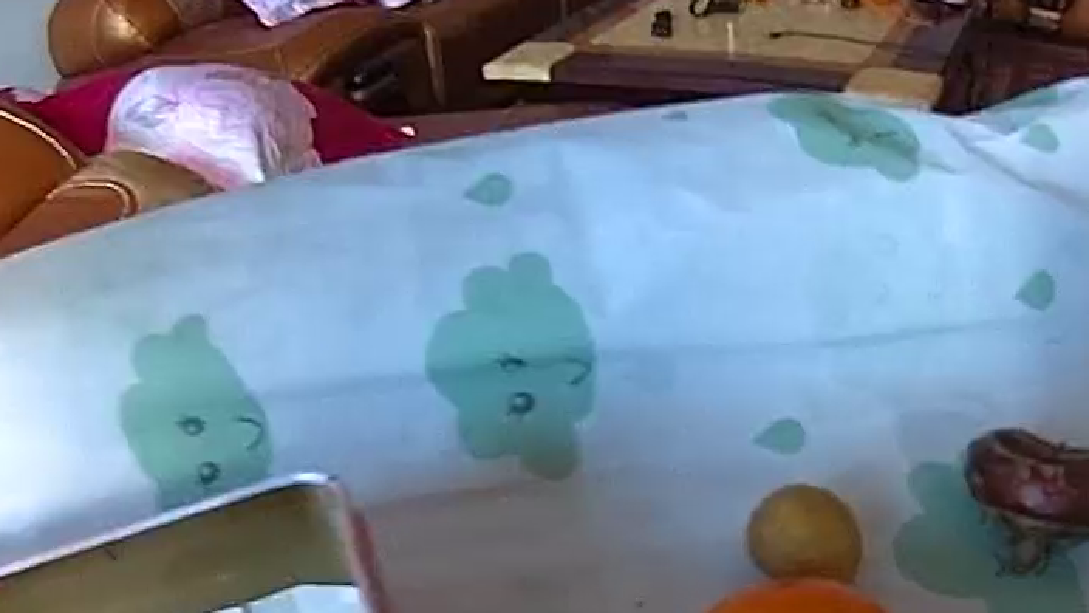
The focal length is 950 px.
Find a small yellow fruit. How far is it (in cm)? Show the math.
Position in the image: (806, 530)
Edges: (747, 530), (860, 535)
Size in the image = sqrt((860 - 747)**2 + (535 - 530)**2) = 113 px
Real size ~ 2.5 cm
Depth = focal length * real size / size in the image = 950 * 2.5 / 113 = 21.0 cm
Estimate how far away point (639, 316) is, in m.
0.252
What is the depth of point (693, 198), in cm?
25.7
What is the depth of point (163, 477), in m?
0.251
